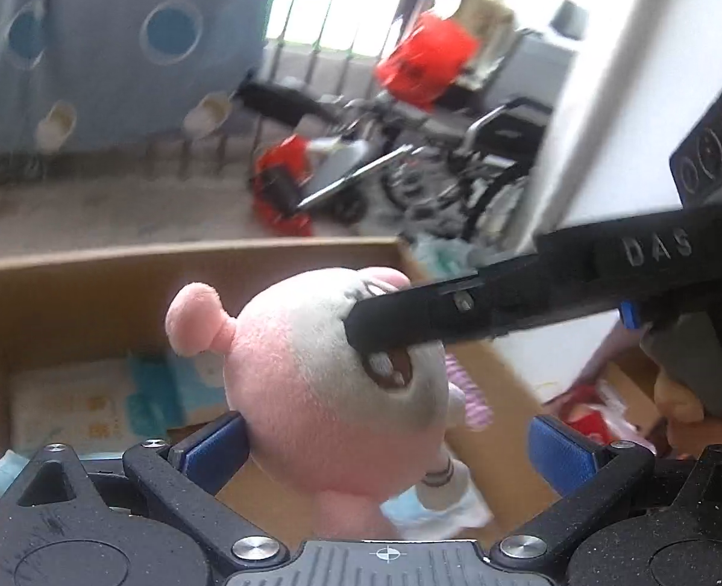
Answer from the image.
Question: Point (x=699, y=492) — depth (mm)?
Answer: 63 mm.

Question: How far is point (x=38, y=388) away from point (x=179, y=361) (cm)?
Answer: 13 cm.

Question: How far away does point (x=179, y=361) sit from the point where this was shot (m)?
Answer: 0.34 m.

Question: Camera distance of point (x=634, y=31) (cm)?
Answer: 76 cm.

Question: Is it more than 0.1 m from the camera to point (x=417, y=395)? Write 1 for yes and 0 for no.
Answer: 1

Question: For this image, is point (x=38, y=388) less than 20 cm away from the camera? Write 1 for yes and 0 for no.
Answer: 0

